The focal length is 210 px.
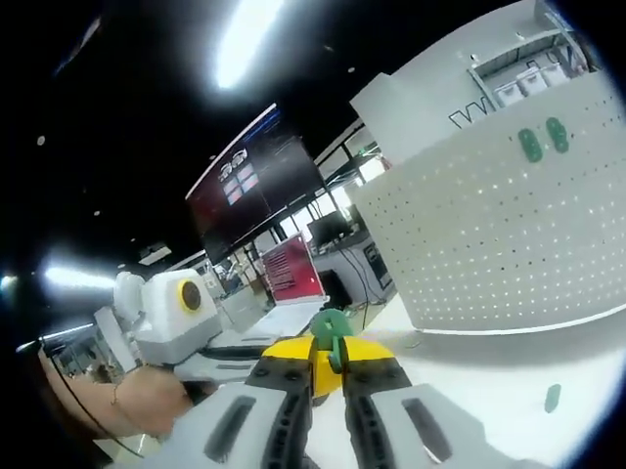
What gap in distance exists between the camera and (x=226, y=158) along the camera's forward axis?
2.161ft

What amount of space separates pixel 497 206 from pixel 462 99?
262.1 cm

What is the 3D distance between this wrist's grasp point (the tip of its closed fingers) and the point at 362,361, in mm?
52

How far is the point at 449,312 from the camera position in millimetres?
351

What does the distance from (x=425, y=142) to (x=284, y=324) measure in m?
2.641

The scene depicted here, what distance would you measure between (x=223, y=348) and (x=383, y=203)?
34.0cm

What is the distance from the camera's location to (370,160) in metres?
3.699

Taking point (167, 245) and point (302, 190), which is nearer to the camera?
point (302, 190)

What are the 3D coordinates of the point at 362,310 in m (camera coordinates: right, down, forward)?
(0.473, 0.902, 2.540)

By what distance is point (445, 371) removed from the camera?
28.2cm

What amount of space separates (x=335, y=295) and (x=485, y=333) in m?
2.443

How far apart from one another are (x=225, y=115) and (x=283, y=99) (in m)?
0.751

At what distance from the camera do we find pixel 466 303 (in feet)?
1.030

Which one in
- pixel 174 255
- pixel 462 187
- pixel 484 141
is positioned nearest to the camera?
pixel 484 141

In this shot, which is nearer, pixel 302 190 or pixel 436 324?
pixel 436 324

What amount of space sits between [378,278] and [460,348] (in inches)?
89.38

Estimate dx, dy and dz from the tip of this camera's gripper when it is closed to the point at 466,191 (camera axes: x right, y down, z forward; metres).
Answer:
(0.193, -0.126, 0.118)

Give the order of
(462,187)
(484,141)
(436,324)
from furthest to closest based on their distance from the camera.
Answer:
(436,324) > (462,187) > (484,141)

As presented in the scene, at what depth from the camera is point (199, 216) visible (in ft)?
2.520

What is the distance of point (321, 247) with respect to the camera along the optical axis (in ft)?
10.168

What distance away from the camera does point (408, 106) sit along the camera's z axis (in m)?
2.153

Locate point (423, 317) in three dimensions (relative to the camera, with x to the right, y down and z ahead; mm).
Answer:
(221, 175, 412)

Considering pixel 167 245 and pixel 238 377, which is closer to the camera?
pixel 238 377

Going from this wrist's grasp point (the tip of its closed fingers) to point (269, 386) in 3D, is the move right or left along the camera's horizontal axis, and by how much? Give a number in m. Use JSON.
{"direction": "left", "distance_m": 0.031}

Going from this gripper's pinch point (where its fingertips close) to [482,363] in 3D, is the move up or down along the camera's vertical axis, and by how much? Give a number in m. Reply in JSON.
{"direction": "down", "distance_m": 0.165}

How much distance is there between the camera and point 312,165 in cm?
56.3

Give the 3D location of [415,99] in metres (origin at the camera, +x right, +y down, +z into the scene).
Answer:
(1.166, -1.842, 2.050)
